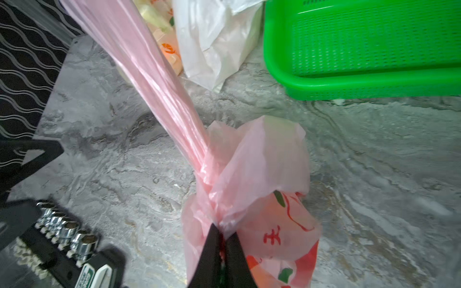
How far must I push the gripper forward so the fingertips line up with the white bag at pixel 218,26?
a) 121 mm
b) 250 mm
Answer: b) 250 mm
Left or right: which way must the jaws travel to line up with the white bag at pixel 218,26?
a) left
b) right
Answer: a) left
